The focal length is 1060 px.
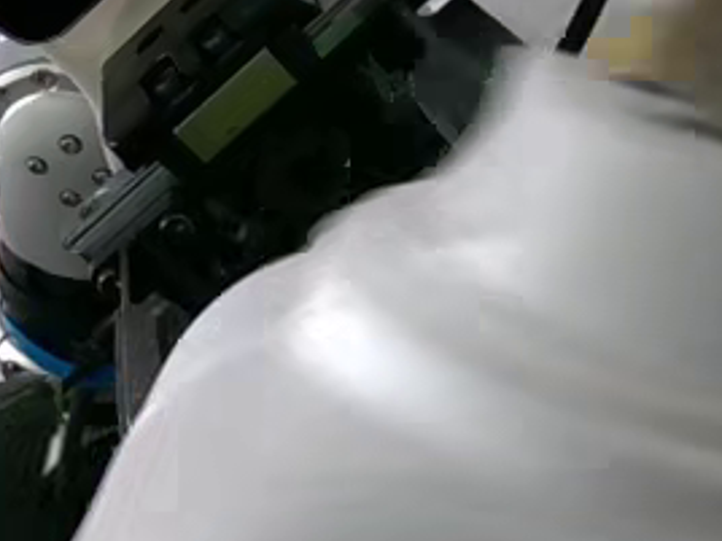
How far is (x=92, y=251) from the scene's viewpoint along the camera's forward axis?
0.169 m

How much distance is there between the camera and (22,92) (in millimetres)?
255

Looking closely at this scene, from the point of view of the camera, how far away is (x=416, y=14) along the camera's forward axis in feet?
0.525

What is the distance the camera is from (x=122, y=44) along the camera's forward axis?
173mm

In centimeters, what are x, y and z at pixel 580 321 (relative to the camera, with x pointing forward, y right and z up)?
(5.8, 1.2, -0.3)

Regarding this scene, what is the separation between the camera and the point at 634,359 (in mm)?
58

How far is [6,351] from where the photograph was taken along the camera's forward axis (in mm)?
320

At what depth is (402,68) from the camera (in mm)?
162

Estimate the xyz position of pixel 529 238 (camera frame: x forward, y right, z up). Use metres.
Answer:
(0.061, 0.010, 0.002)

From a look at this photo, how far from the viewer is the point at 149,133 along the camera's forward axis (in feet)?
0.521

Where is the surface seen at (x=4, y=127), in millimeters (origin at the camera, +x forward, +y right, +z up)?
(255, -86, 34)

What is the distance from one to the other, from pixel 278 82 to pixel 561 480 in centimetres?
11.2

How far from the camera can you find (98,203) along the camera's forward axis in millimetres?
170
